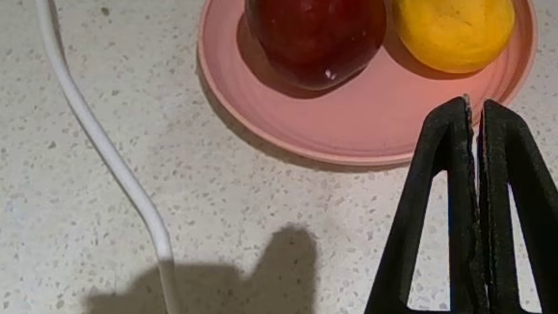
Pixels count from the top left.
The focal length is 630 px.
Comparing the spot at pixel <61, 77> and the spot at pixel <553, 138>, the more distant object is the spot at pixel <61, 77>.
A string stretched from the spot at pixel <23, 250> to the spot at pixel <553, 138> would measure 29.6 cm.
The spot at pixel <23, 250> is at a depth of 36.0 cm.
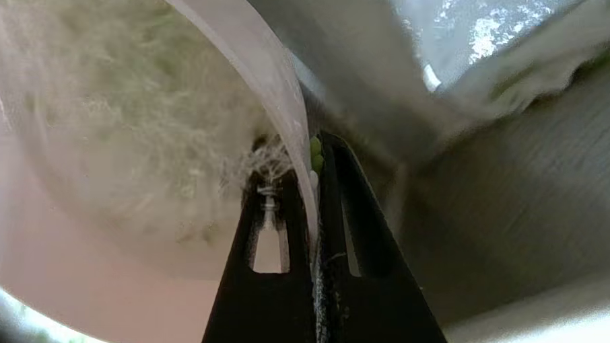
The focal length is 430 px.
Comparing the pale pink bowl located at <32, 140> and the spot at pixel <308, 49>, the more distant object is the spot at pixel <308, 49>.
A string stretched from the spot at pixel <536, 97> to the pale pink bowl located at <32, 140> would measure 35.4 cm.
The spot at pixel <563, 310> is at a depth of 22.6 cm.
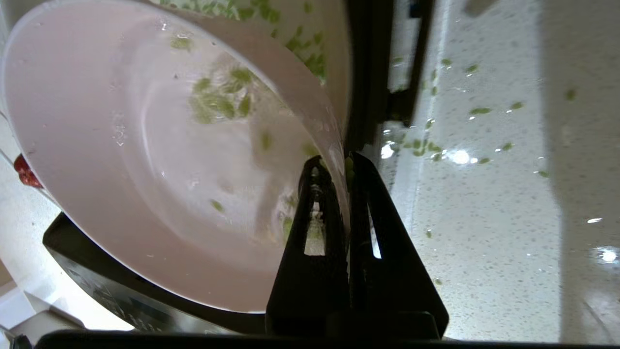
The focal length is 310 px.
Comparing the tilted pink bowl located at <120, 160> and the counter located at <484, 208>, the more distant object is the counter.
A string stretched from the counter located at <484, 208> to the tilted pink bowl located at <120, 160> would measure 31.3 cm.
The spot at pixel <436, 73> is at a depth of 27.1 cm.
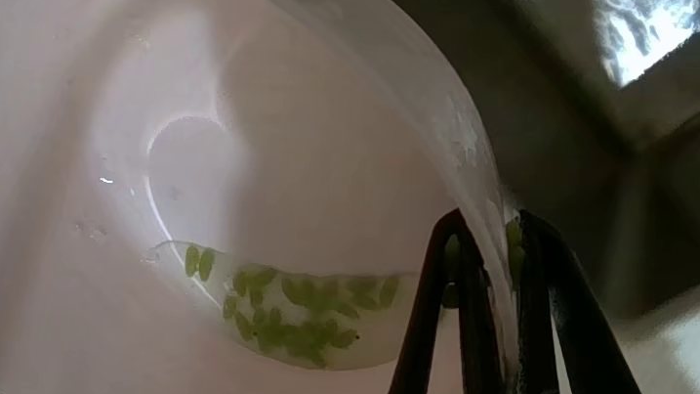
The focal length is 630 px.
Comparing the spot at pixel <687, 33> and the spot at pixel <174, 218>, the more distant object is the spot at pixel <687, 33>.
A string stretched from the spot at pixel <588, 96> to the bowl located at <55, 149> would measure 36.3 cm.
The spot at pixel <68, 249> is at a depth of 19.9 cm.
